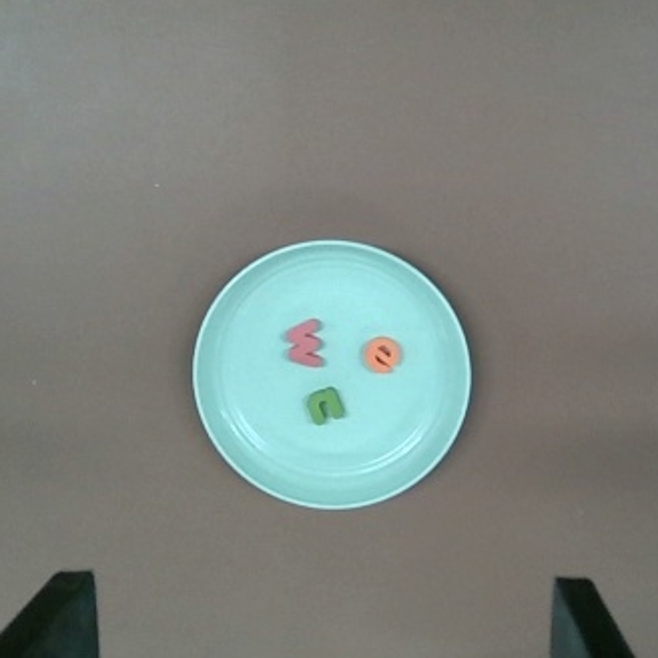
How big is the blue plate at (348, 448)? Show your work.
Real span ~ 19.9 cm
Edge pixels: (235, 277), (428, 470)
Span in pixels = sqrt((428 - 235)**2 + (470 - 277)**2) = 273 px
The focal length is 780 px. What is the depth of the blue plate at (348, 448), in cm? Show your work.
Distance from the camera = focal length * real span / span in pixels = 780 * 19.9 / 273 = 56.9 cm
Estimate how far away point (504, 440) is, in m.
0.59
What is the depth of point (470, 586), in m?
0.61
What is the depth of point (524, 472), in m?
0.59
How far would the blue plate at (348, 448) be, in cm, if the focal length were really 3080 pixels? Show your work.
Distance from the camera = focal length * real span / span in pixels = 3080 * 19.9 / 273 = 224.5 cm
